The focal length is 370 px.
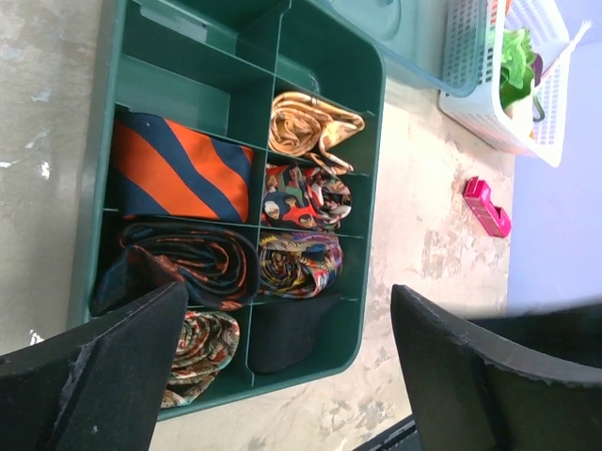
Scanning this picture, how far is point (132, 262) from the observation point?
212mm

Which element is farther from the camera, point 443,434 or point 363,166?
point 363,166

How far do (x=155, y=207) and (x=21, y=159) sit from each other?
10.8 centimetres

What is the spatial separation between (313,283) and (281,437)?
20.3 cm

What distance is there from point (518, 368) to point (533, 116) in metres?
0.803

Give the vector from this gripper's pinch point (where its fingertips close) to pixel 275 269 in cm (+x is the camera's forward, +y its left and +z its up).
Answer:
(15.4, 1.8, -0.9)

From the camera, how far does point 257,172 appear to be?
27.8 centimetres

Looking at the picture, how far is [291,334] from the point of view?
0.996ft

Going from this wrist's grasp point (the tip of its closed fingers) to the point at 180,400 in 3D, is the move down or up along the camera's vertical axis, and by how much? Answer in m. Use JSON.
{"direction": "down", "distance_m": 0.083}

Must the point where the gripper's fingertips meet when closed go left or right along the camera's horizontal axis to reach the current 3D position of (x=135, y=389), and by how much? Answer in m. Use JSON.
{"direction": "left", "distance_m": 0.041}

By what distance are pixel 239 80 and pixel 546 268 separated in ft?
2.722

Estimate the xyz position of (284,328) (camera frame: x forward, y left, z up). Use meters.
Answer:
(0.298, 0.018, -0.081)

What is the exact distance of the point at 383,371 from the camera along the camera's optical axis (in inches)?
20.54

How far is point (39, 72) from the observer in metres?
0.238

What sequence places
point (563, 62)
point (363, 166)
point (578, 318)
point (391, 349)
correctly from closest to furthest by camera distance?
point (578, 318)
point (363, 166)
point (391, 349)
point (563, 62)

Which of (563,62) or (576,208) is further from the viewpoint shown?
(576,208)

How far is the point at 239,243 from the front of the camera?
0.893 feet

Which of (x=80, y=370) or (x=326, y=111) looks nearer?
(x=80, y=370)

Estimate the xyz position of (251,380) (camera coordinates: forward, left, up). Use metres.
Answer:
(0.270, 0.041, -0.112)

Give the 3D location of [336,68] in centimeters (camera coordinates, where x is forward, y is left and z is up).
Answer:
(36.8, -2.9, 16.2)

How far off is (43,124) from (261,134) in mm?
146

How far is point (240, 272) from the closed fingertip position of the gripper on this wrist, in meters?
0.135

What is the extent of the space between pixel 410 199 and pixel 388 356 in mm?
232

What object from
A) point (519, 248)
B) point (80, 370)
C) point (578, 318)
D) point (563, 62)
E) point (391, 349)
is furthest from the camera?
point (519, 248)

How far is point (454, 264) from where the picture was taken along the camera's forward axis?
2.151 ft

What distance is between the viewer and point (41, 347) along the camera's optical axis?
8.1 cm

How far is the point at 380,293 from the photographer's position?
50.8 centimetres
